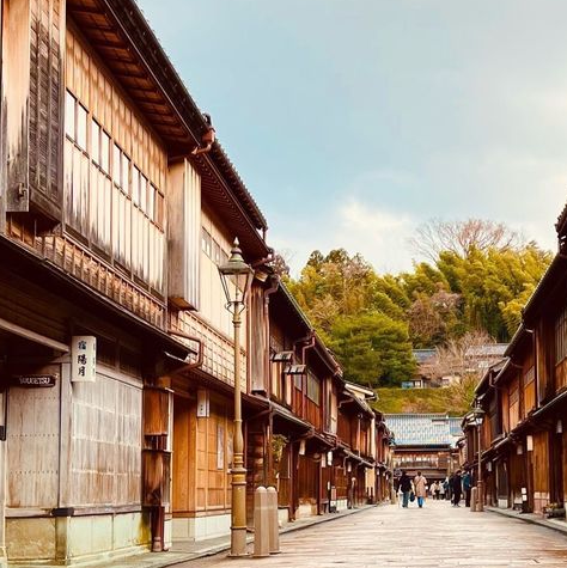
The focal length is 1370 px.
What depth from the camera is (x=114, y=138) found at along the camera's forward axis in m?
26.2

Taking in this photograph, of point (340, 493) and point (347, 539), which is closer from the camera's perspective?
point (347, 539)

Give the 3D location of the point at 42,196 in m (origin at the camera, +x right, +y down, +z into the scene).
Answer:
(-3.41, -1.25, 19.83)

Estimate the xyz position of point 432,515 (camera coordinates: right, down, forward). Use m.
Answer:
(6.52, 10.10, 60.30)

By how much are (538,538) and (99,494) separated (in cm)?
1315

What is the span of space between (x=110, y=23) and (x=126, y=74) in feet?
9.04

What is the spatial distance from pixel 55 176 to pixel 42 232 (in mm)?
849

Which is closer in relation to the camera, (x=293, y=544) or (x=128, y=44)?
(x=128, y=44)

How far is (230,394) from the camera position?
3761cm

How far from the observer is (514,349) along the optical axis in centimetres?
6003

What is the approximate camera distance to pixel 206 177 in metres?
34.3

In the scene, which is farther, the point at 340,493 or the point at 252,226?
the point at 340,493

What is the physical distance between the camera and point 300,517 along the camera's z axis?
56006 millimetres

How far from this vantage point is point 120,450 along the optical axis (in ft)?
84.1

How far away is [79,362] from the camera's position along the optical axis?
73.0 feet

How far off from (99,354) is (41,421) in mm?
2466

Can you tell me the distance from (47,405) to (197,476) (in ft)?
41.9

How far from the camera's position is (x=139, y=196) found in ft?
93.0

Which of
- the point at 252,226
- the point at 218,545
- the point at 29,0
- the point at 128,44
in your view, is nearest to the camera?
the point at 29,0

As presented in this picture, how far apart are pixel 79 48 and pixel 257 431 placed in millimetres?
20156

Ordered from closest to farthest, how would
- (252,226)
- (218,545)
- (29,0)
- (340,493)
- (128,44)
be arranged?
(29,0) → (128,44) → (218,545) → (252,226) → (340,493)

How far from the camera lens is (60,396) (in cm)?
2219

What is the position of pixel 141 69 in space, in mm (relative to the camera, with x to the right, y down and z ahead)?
(-2687, -4069, 26152)
